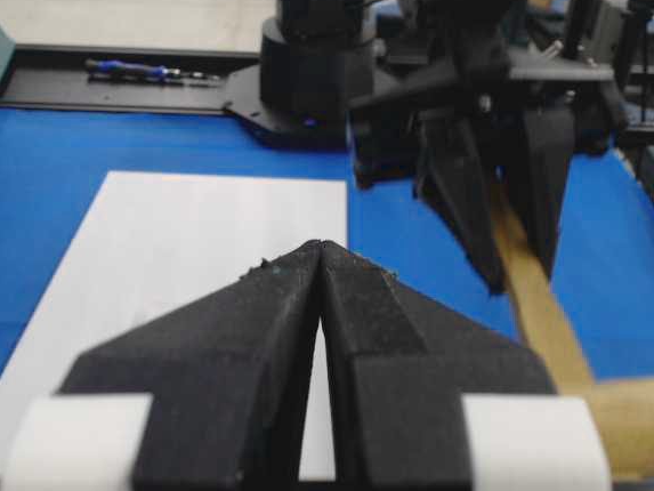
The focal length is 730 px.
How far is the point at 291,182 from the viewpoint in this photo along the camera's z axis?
666 millimetres

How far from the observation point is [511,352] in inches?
2.74

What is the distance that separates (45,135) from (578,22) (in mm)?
628

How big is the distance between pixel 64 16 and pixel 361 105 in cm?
282.9

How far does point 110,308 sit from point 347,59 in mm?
616

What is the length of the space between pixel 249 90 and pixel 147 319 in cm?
67.3

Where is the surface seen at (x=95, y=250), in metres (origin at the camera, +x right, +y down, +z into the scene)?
(-0.182, 0.004, 0.567)

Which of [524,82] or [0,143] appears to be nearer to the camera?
[524,82]

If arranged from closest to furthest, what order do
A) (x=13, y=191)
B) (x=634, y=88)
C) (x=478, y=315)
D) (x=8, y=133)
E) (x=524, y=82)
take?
1. (x=524, y=82)
2. (x=478, y=315)
3. (x=13, y=191)
4. (x=8, y=133)
5. (x=634, y=88)

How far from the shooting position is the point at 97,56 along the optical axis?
0.883m

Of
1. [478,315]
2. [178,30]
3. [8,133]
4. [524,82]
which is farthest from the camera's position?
[178,30]

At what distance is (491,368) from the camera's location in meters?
0.066

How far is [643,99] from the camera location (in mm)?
818

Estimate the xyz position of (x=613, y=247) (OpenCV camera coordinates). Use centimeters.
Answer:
(23.8, 0.1, 60.7)

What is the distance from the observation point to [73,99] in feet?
2.598

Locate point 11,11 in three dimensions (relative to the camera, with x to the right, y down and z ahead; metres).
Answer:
(-1.267, -0.939, 2.875)

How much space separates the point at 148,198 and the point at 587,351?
567 mm

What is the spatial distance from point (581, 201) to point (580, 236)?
2.27 inches

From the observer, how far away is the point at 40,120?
2.454 feet

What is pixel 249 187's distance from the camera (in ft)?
2.141

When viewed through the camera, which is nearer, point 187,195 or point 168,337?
point 168,337

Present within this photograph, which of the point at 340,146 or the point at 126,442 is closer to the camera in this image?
the point at 126,442

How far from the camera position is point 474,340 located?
0.075m
